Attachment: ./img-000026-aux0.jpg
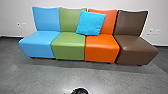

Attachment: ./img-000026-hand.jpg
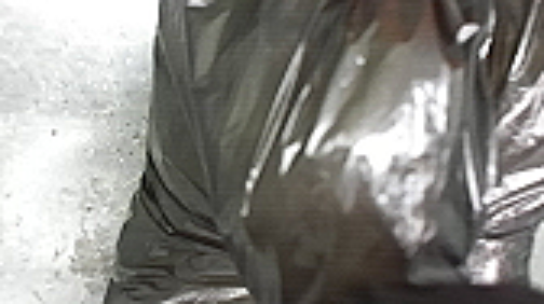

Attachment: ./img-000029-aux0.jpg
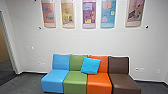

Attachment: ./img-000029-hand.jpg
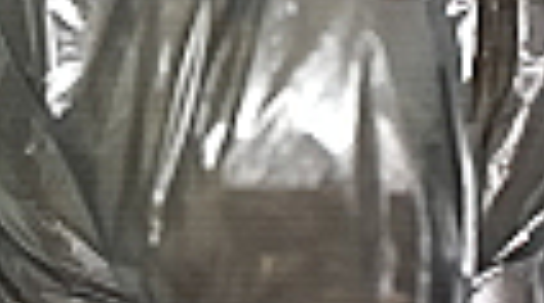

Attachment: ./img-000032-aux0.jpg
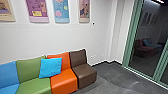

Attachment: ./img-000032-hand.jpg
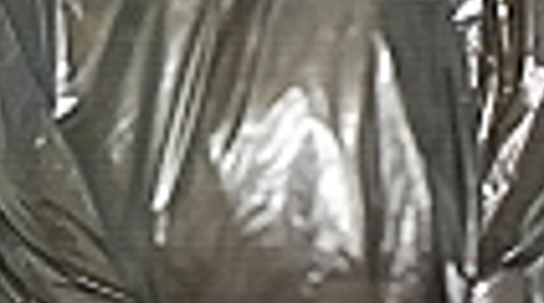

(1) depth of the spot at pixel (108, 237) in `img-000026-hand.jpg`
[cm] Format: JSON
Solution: {"value_cm": 23.1}
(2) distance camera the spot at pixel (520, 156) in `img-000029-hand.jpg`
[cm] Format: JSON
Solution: {"value_cm": 13.8}
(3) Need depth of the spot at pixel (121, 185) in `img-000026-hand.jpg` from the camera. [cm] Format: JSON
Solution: {"value_cm": 23.5}
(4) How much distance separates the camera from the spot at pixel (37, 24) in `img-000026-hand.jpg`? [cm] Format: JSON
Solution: {"value_cm": 20.8}
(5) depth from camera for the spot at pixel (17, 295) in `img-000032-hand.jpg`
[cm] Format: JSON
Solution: {"value_cm": 13.8}
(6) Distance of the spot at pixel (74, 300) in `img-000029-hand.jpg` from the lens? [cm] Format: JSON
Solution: {"value_cm": 13.2}
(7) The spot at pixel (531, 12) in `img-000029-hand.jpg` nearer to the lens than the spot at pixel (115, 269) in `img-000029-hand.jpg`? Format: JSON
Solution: {"value": false}
